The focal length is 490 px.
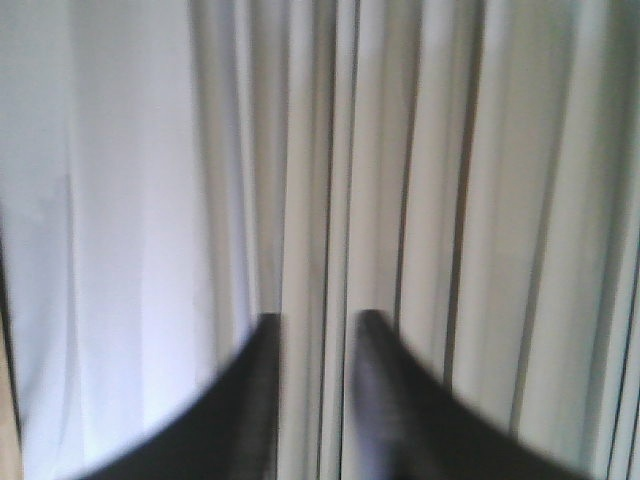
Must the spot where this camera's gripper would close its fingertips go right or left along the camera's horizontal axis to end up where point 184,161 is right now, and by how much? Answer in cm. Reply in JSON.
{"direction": "left", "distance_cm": 25.6}

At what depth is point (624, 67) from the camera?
0.87 meters

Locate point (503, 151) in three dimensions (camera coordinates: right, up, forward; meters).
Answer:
(0.330, 0.131, 0.909)

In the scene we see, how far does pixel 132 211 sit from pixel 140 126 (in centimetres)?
16.1

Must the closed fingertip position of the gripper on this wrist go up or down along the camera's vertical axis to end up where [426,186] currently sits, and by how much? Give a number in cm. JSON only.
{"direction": "up", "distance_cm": 9.9}

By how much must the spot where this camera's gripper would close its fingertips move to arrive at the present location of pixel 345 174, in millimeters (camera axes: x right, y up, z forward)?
(45, 124, 831)

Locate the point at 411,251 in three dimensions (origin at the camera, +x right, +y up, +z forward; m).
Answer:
(0.173, -0.055, 0.959)

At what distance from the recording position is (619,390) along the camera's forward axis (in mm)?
951

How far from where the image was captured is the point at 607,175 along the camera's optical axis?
91.3 centimetres

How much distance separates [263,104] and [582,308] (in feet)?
2.39

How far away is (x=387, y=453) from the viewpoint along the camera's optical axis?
7.1 cm

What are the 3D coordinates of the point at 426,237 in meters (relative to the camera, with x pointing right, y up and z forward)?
(0.200, -0.028, 0.950)

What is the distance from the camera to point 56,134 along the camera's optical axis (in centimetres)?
94.1

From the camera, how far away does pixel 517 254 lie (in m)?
0.97

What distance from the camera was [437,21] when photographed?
0.88 meters

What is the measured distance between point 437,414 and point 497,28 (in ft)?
2.99

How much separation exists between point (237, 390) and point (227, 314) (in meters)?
0.95

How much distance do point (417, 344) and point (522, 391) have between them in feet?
0.74

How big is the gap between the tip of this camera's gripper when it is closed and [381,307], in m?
0.91

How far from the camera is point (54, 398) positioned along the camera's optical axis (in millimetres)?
1028

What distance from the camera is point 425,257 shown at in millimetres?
959

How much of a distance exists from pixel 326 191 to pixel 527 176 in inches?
15.04
